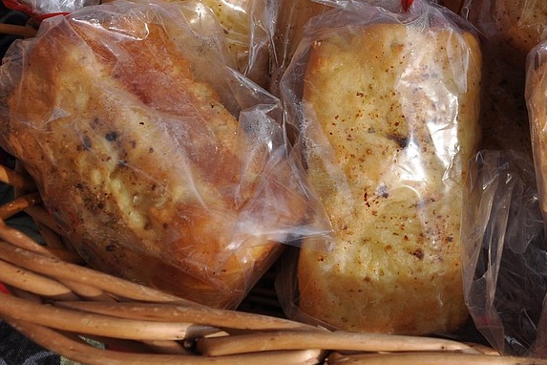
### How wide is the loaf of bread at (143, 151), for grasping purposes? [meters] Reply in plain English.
From the image, the width of the loaf of bread at (143, 151) is estimated at 0.073 meters.

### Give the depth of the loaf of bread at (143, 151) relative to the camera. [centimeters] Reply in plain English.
The distance between the lens and the loaf of bread at (143, 151) is 42.8 centimeters.

